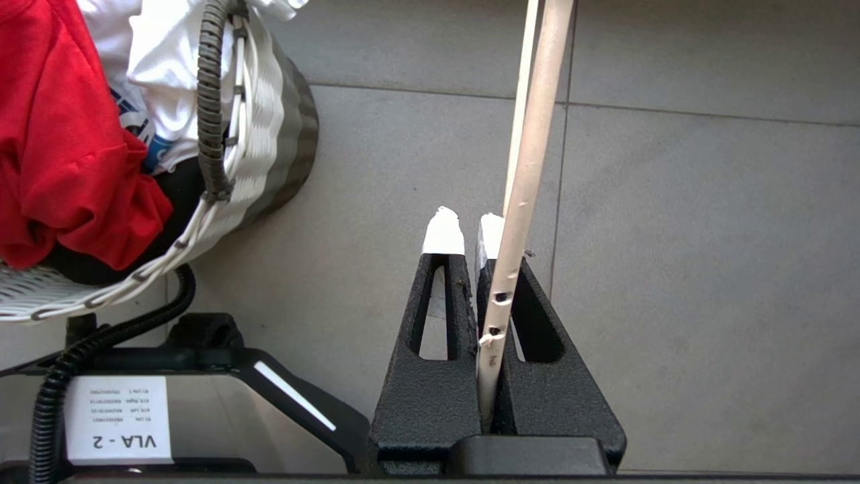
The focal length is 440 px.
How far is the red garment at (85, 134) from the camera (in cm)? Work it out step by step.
Actual span ≈ 15.1 cm
Opposite edges: (85, 253), (86, 27)
Span in pixels = √((86 − 85)² + (253 − 27)²) = 226 px
Distance = focal length × actual span / span in pixels = 440 × 15.1 / 226 = 29.4 cm
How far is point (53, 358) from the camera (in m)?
0.466
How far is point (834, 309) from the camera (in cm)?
74.2
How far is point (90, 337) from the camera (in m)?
0.452
